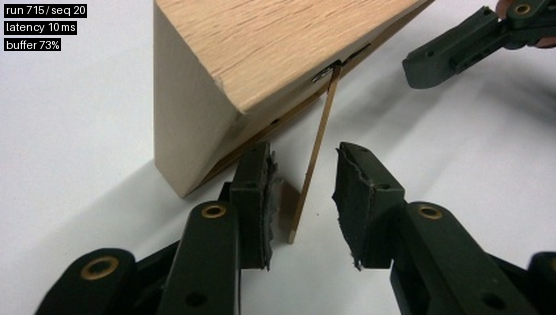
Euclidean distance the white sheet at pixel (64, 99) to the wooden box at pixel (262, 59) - 0.185 m.
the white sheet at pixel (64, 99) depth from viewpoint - 0.181 m.
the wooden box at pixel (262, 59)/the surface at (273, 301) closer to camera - The wooden box at pixel (262, 59).
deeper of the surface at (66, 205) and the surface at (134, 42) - The surface at (134, 42).
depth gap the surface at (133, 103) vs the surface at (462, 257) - 0.136 m.
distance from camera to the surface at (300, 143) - 0.185 m.
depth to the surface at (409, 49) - 0.257 m.
